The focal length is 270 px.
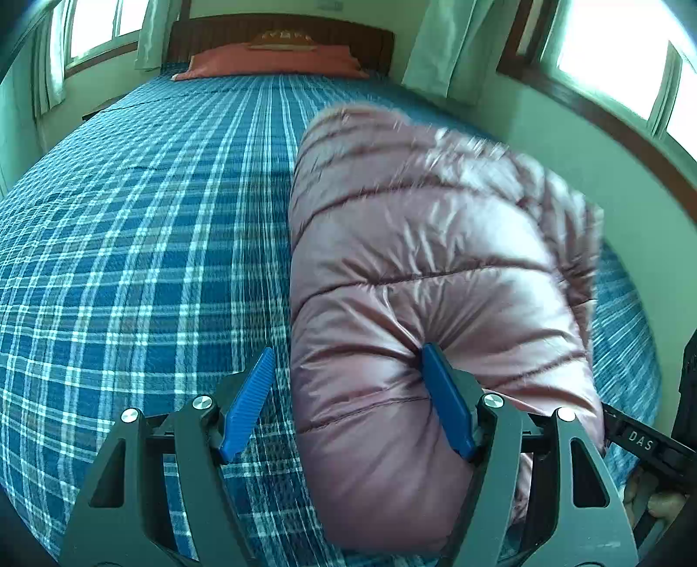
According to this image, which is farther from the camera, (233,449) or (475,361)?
(475,361)

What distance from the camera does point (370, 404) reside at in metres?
0.092

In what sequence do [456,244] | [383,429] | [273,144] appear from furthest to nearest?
[273,144]
[456,244]
[383,429]

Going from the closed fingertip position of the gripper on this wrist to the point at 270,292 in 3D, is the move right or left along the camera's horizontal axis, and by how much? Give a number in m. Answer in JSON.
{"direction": "left", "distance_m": 0.056}

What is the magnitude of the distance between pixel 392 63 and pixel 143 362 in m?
2.003

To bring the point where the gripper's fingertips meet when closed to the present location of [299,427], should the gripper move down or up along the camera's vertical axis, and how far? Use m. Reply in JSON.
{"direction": "down", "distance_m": 0.025}

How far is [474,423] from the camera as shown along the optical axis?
2.56 inches

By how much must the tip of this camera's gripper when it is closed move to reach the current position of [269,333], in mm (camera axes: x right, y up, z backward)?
(-52, 0, -40)

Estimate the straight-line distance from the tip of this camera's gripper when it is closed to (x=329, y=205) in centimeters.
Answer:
7.8

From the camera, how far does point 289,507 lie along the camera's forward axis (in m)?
0.102

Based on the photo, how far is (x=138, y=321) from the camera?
14.9cm

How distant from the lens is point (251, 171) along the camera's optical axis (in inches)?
11.59

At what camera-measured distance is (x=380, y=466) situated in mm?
75

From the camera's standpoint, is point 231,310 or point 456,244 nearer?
point 456,244

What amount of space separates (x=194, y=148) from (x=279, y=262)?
0.274 m

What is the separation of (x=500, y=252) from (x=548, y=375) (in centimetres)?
6.5

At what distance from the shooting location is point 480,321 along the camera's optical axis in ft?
0.354

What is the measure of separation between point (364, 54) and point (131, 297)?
6.125ft

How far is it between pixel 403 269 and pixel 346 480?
0.089 m

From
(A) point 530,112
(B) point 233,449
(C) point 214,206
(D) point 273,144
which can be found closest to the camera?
(B) point 233,449

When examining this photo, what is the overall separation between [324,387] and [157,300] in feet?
0.494

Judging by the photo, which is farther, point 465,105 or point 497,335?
point 465,105

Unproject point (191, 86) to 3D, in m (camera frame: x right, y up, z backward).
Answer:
(-0.573, 0.716, -0.667)

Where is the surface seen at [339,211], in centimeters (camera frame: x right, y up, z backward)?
(-0.4, 3.6, -13.8)

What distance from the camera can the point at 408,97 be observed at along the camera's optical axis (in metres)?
0.929

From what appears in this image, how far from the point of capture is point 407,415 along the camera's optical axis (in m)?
0.088

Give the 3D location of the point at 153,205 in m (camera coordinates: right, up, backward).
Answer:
(-0.209, 0.081, -0.225)
